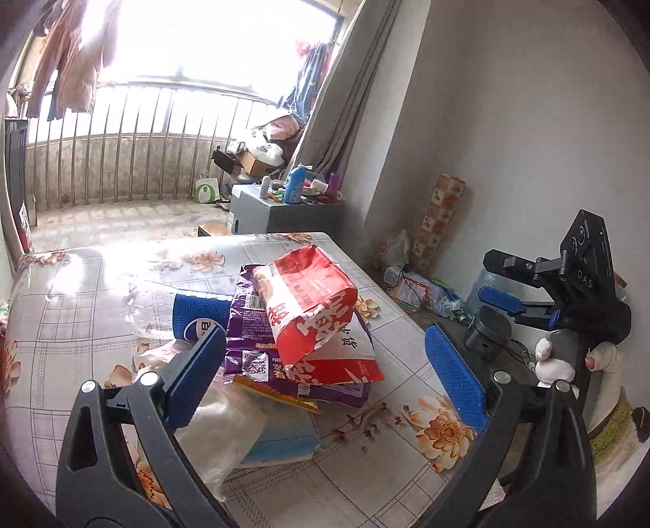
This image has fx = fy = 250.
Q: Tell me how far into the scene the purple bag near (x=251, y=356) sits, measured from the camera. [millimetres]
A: 200 millimeters
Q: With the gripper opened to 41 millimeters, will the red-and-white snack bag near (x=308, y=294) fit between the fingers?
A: no
